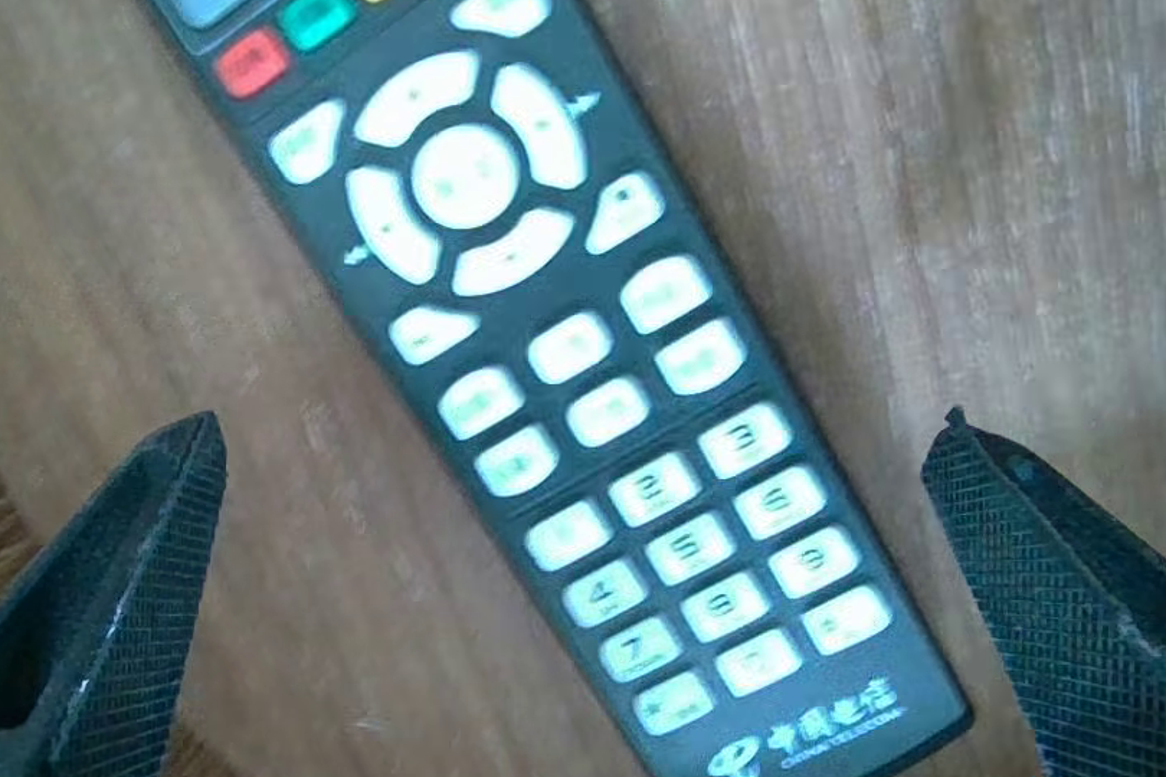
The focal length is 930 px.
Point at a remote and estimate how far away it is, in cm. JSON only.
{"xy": [408, 78], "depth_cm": 12.0}
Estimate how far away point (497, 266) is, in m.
0.126
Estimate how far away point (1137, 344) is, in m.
0.142
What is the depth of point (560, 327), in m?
0.128
